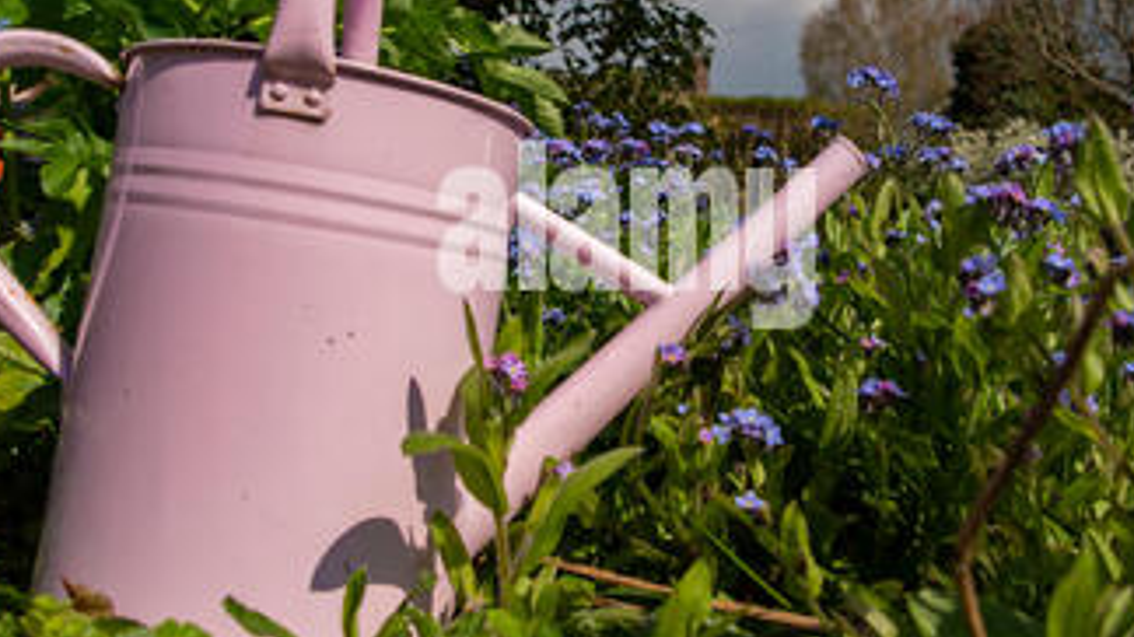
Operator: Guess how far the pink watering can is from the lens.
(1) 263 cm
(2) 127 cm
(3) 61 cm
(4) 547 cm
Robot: 3
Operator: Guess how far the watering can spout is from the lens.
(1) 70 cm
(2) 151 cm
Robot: 1
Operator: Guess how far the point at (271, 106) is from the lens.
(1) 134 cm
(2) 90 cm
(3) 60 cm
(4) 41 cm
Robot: 3
